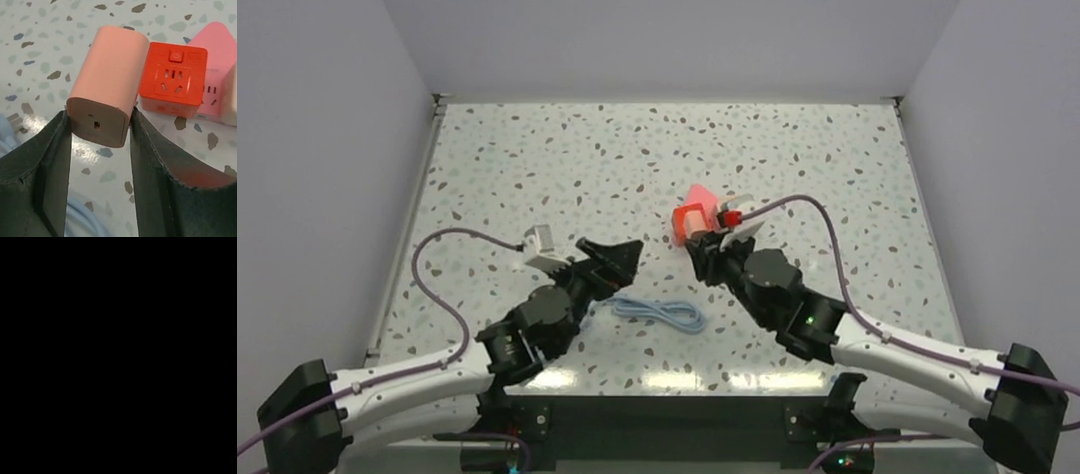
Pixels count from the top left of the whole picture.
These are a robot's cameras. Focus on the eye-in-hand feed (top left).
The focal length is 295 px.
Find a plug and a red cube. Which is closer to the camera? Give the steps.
Plug: pixel (109, 89), depth ≈ 11.7 cm
Red cube: pixel (176, 74), depth ≈ 27.9 cm
Depths: 11.7 < 27.9
Closer: plug
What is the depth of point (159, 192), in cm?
6.8
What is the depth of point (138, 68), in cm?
12.7
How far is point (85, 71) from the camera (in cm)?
12.3
